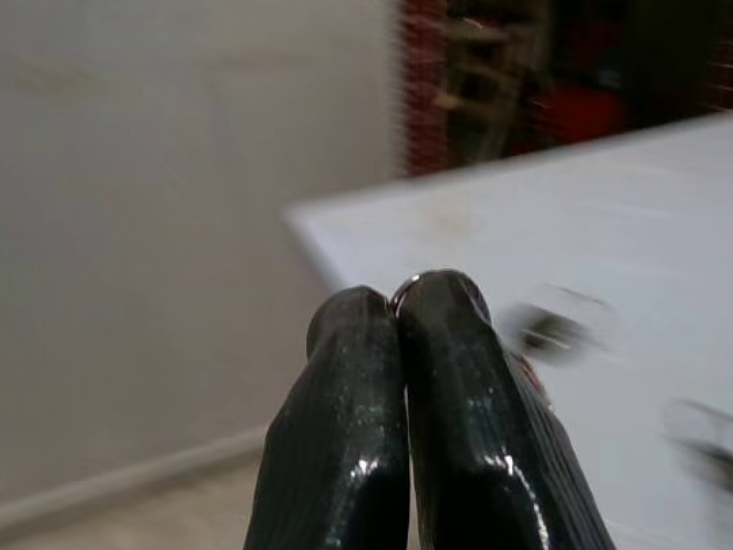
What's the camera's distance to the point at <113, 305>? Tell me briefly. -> I'd say 93.1 cm.
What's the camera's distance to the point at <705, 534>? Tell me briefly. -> I'd say 21.9 cm.
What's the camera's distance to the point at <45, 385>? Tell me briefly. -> I'd say 94.3 cm.
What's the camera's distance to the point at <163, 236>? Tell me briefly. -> I'd say 91.8 cm.
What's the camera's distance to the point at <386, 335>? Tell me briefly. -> I'd say 7.7 cm.
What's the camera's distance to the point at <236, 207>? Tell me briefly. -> I'd say 93.6 cm.
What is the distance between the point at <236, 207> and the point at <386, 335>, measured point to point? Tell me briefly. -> I'd say 89.7 cm.
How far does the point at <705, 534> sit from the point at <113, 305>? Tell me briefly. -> ~91.1 cm
